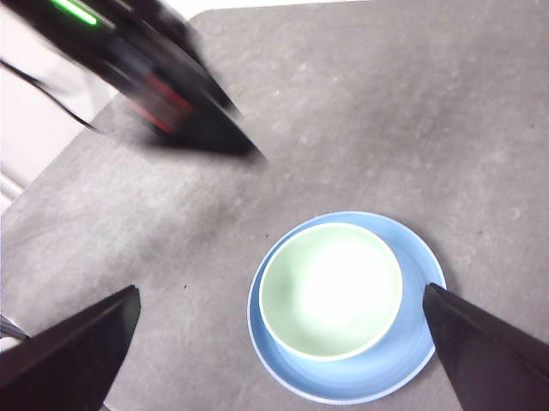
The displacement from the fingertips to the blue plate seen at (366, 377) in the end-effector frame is 8cm to the right, 20cm down and 17cm forward.
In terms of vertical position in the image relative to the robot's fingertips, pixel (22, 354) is further down.
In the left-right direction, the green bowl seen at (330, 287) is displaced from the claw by 5cm to the right.
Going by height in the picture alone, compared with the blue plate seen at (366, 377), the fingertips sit higher.
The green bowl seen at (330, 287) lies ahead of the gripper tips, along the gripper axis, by 25cm.
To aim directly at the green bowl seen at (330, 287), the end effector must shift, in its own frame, down.
